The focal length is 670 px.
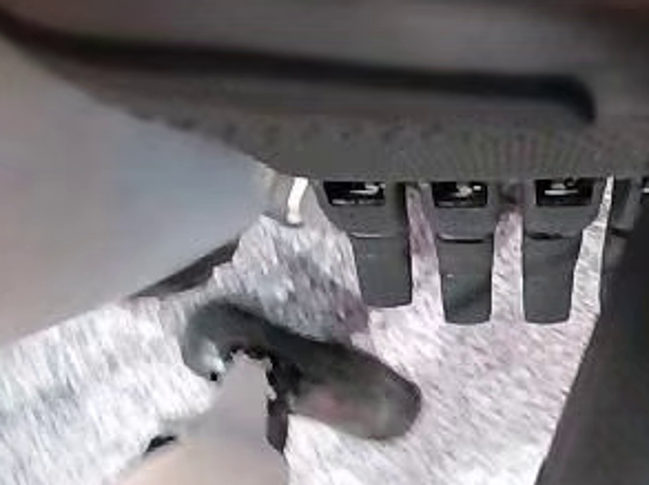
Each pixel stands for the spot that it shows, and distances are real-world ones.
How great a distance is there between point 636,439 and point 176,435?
0.336m

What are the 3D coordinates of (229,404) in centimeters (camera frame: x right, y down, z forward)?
(-6.3, 10.9, 46.8)

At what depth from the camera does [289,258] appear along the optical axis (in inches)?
22.65

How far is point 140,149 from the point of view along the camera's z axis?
12.1cm

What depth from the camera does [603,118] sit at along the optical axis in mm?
64

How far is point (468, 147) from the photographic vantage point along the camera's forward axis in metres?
0.076

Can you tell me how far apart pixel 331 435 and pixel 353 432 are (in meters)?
0.032

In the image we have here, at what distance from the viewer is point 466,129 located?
0.234ft

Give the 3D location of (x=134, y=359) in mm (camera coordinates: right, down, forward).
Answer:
(-155, 101, 612)

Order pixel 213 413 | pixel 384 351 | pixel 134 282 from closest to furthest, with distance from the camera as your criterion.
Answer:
pixel 134 282 → pixel 213 413 → pixel 384 351

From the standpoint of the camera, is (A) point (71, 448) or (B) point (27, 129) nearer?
(B) point (27, 129)

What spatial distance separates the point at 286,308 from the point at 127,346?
13.5 cm

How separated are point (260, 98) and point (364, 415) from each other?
1.731ft

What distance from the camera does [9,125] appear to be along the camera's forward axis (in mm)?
79

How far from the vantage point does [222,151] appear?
137 millimetres

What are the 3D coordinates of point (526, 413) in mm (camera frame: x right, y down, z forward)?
(176, 151, 571)

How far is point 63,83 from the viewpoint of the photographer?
0.077 metres

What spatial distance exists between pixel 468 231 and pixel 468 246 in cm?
2.6

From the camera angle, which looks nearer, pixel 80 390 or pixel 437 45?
pixel 437 45

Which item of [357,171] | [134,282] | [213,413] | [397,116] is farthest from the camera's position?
[213,413]

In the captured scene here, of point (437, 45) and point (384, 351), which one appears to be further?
point (384, 351)

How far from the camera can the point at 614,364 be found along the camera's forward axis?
0.068m

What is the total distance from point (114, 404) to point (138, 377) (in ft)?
0.110
